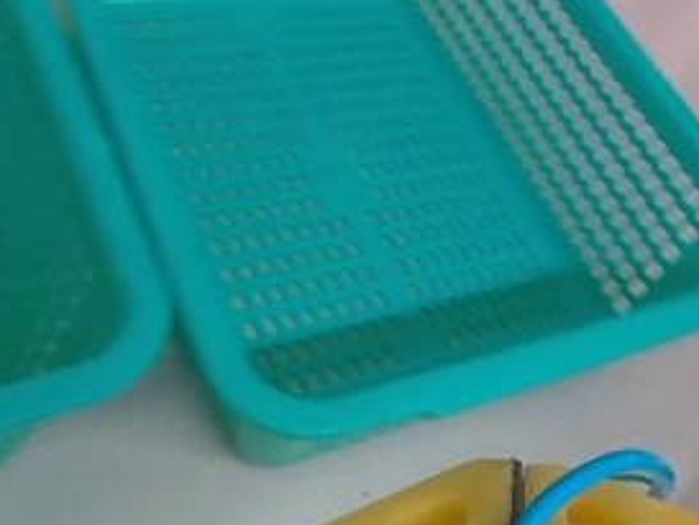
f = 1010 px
Query: How far does the spot at (157, 124) lie from the point of view of this shot?
Result: About 20.0 in.
Query: Let me know the depth of the spot at (595, 352).
Result: Somewhere near 14.3 in.
Query: the depth at the spot at (541, 344)?
Result: Close to 14.0 in.
Query: Quick one: depth of the spot at (270, 469)?
Result: Close to 16.5 in.
